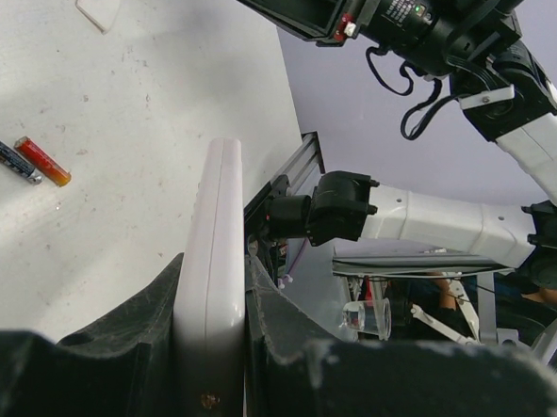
<question>point (275, 218) further than 30 cm from cam</question>
<answer>yes</answer>
<question>In this image, is the remote located at (211, 218) over 7 cm away from the camera?</question>
<answer>yes</answer>
<question>Pick the nearer of point (28, 144) and point (395, 202). Tell me briefly.</question>
<answer>Closer: point (28, 144)</answer>
<question>Please report the distance between the lens and point (65, 225). Tell me briefly.</question>
<answer>Maybe 29 cm.</answer>
<question>Say which is nearer to the lens: point (535, 78) or point (265, 139). Tell me briefly.</question>
<answer>Point (535, 78).</answer>
<question>Estimate the distance between the camera and point (65, 217). Answer in a sentence.</question>
<answer>I'd estimate 29 cm.</answer>
<question>I need the actual distance from point (65, 217) to the remote located at (211, 218), not the on-screen one. Answer in a sentence.</question>
<answer>It comes to 21 cm.</answer>
